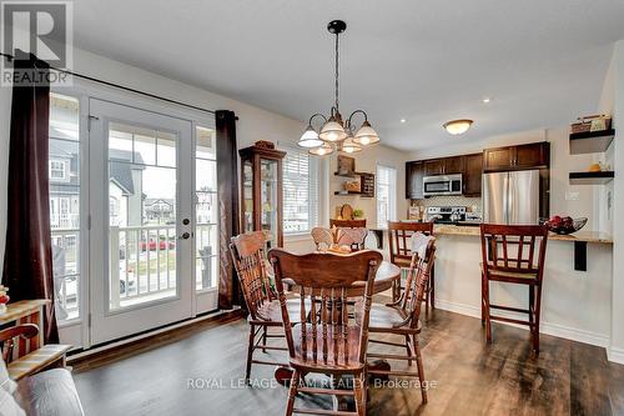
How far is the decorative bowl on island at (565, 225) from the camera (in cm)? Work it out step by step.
Edges: (543, 223), (585, 224)
Physical span ≈ 38.4 cm
Span in the image = √((585 − 543)² + (224 − 223)²) = 42 px
Focal length ≈ 290 px
Depth = focal length × physical span / span in the image = 290 × 38.4 / 42 = 265.1 cm
